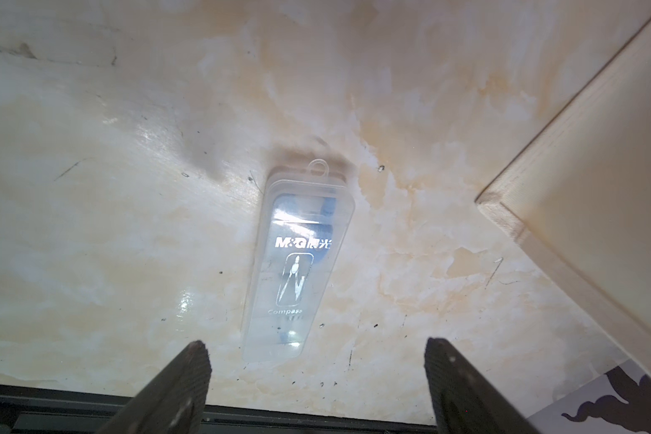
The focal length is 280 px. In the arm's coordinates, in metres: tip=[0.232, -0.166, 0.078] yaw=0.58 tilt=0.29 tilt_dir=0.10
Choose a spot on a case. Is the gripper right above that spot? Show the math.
Case: at (296, 259)
Going straight down, the gripper lands at: (284, 248)
Gap right in the picture ~ 0.006 m
Gap up in the picture ~ -0.009 m
Picture right, in the arm's axes = (cos(yaw), sin(yaw)) = (cos(0.58), sin(0.58)) = (0.836, 0.548)
Picture up, in the arm's axes = (-sin(yaw), cos(yaw)) = (-0.548, 0.836)
Move = gap right * picture right + gap up * picture up = 0.006 * (0.836, 0.548) + (-0.009) * (-0.548, 0.836) = (0.010, -0.004) m
Goal = tip + move = (0.232, -0.166) + (0.010, -0.004) = (0.242, -0.170) m
Length of the move = sqrt(0.010**2 + (-0.004)**2) = 0.011 m
Lined up (within 0.02 m)? 0.011 < 0.02, so yes
